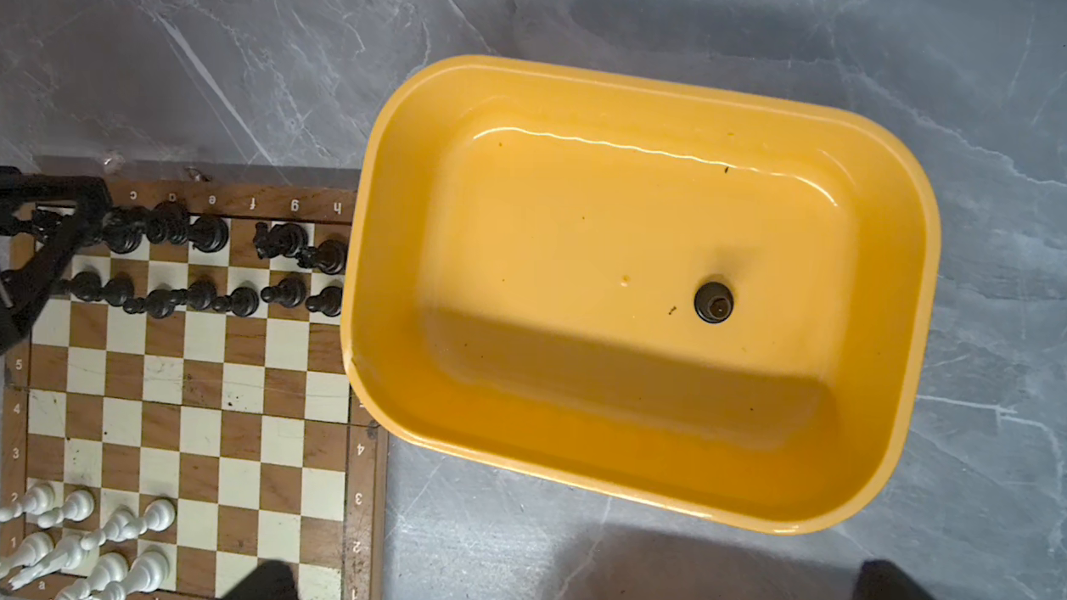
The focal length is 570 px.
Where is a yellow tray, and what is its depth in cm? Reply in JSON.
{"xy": [560, 193], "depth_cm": 30.7}
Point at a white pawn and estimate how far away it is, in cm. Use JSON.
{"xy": [40, 543], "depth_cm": 33.6}
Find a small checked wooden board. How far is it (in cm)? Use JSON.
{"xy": [204, 409], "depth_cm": 32.6}
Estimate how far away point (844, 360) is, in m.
0.280
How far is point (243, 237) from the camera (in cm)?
32.2
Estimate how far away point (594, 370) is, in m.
0.306
